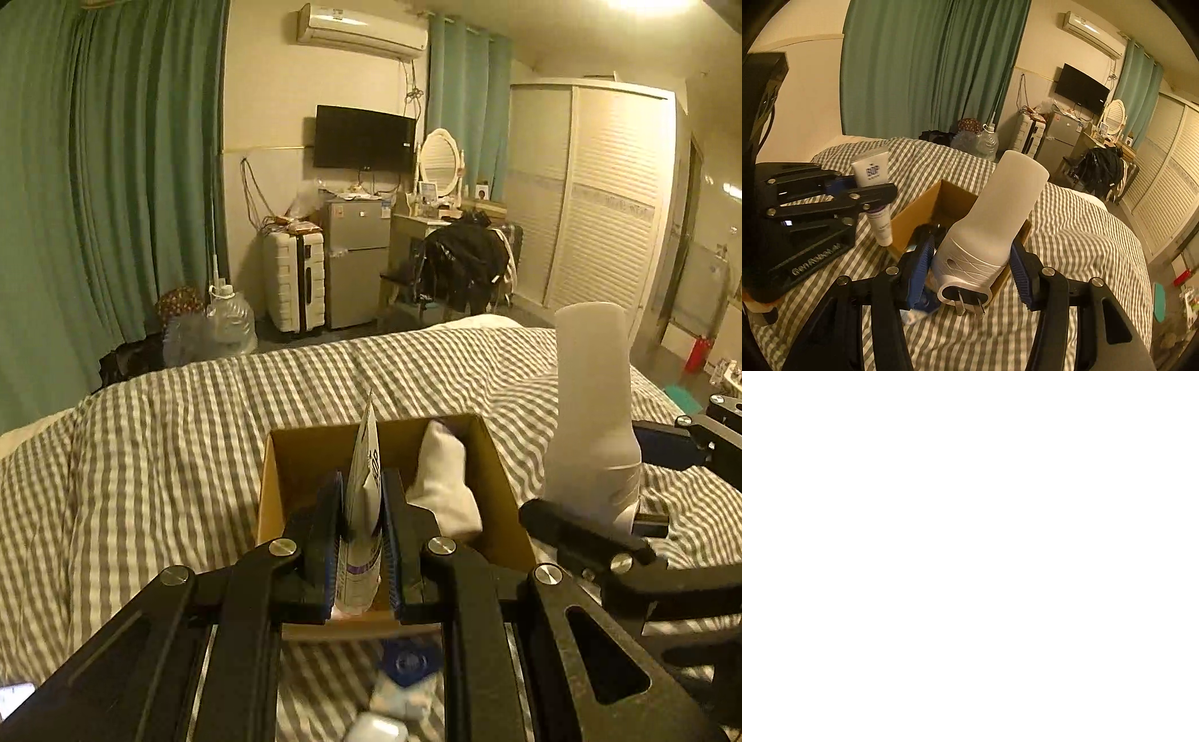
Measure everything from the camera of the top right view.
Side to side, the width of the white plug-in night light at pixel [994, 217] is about 0.034 m.
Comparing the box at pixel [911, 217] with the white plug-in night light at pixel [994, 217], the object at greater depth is the box.
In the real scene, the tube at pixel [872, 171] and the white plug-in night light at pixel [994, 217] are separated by 0.100 m, point to point.
